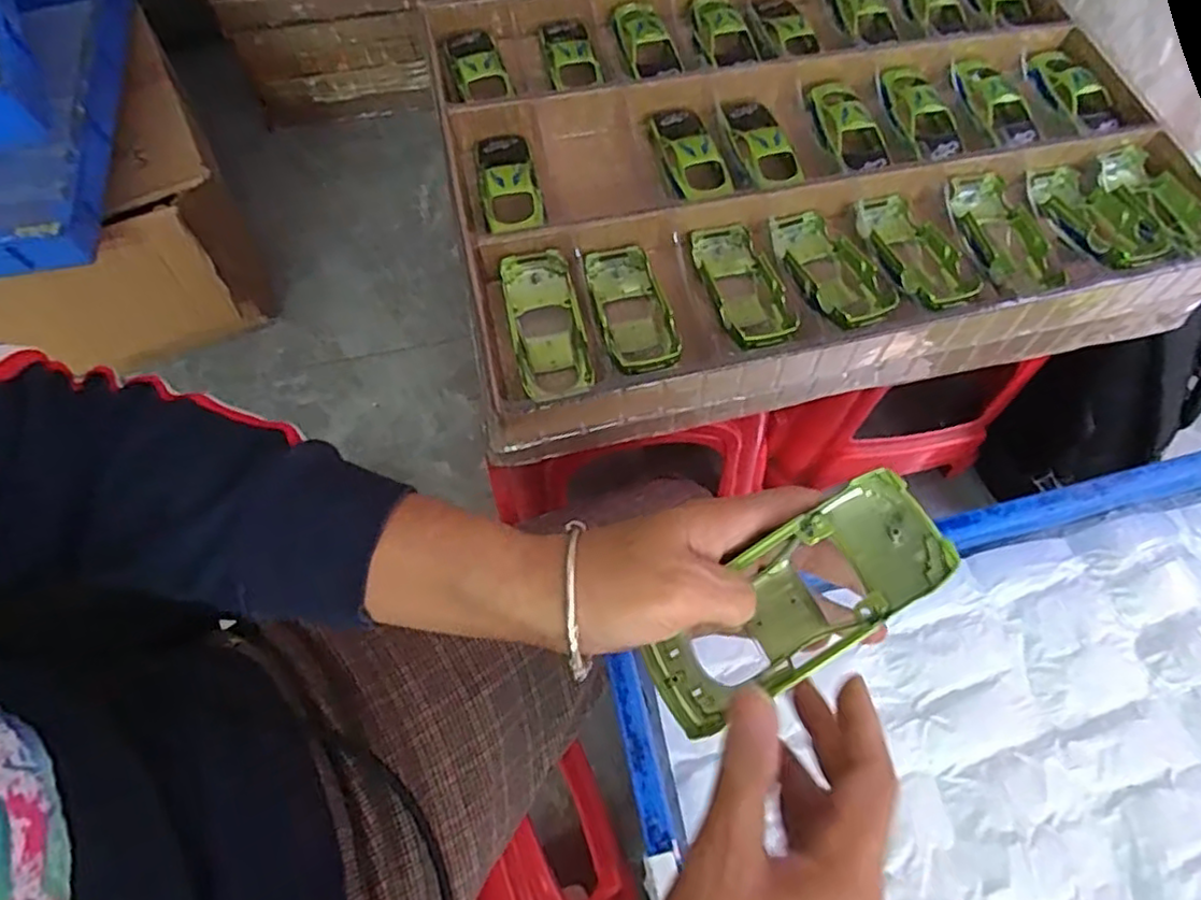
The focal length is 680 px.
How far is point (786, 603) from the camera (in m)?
0.275
